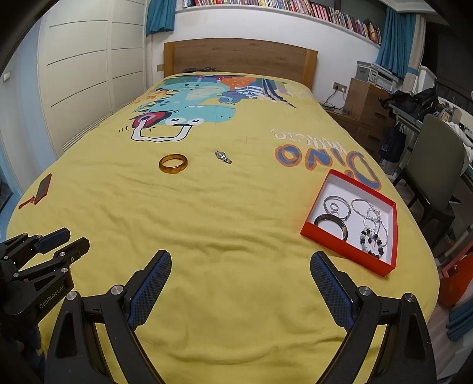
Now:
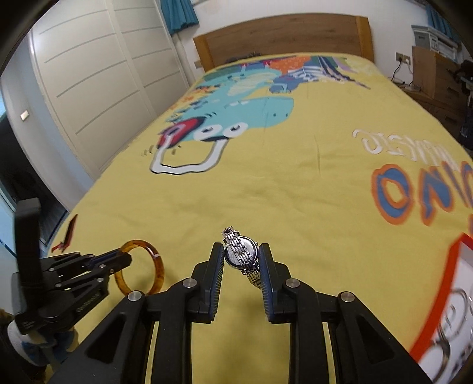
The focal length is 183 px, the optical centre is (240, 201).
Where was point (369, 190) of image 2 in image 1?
[273, 153]
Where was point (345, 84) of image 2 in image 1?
[277, 103]
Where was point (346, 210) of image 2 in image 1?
[259, 158]
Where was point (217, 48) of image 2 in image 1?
[180, 57]
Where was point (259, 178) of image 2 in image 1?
[212, 145]
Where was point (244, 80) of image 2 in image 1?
[199, 89]
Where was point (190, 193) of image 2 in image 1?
[170, 150]
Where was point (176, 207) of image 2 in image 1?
[161, 156]
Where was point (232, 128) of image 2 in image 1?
[193, 121]
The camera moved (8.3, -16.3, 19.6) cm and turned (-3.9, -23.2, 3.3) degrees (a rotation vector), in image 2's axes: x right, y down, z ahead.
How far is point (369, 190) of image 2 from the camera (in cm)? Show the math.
Same point in image 1: (273, 153)
Lens distortion: too large to triangulate
Depth: about 21.9 cm
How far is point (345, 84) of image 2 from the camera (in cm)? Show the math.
Same point in image 1: (277, 103)
Lens distortion: too large to triangulate
Depth: about 58.0 cm
